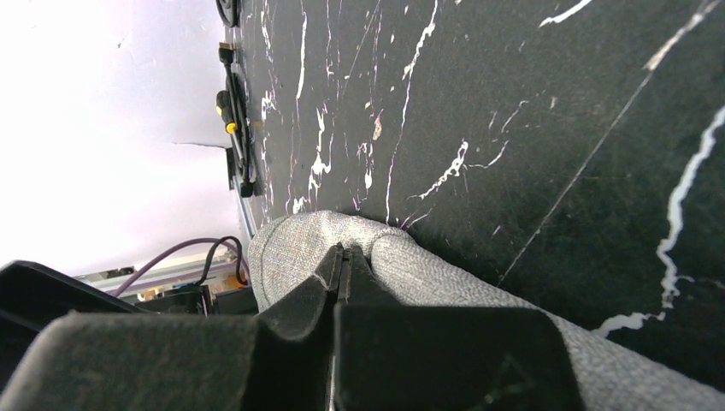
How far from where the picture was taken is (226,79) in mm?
503

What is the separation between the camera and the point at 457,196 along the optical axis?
3.84 inches

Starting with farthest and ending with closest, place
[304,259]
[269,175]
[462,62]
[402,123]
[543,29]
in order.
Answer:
[269,175] > [304,259] > [402,123] > [462,62] > [543,29]

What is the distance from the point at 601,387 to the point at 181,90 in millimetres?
588

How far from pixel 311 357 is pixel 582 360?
0.154 ft

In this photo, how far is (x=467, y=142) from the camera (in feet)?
0.299

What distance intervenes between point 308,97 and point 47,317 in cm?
15.3

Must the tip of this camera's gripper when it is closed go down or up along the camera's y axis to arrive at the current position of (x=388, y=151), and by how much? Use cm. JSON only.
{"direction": "up", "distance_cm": 3.7}

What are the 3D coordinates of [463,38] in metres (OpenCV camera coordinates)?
(0.024, -0.040, 0.086)

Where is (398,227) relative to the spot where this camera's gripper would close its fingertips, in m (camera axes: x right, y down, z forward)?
(0.020, -0.011, -0.020)

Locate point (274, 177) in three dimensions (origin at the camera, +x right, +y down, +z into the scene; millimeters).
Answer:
(-79, -28, 327)

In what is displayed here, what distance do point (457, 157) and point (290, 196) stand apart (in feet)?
0.652

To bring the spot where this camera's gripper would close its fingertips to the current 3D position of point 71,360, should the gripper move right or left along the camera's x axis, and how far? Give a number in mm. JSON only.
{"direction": "left", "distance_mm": 17}

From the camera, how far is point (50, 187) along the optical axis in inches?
21.43

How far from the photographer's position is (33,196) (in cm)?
54.3

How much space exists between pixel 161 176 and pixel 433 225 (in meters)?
0.612

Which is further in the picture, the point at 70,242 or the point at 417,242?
the point at 70,242

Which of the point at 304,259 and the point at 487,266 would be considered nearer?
the point at 487,266

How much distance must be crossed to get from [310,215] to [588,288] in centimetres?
12.4

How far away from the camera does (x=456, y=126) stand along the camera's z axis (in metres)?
0.094

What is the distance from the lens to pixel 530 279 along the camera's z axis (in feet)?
0.260

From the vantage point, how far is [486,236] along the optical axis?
0.296 ft

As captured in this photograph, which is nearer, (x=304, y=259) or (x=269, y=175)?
(x=304, y=259)

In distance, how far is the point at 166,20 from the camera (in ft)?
1.517

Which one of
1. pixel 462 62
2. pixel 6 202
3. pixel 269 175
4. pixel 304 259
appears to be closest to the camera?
pixel 462 62

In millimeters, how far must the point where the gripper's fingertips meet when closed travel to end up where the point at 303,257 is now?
34

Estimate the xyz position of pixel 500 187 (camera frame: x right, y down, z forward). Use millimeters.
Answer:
(31, -5, 83)
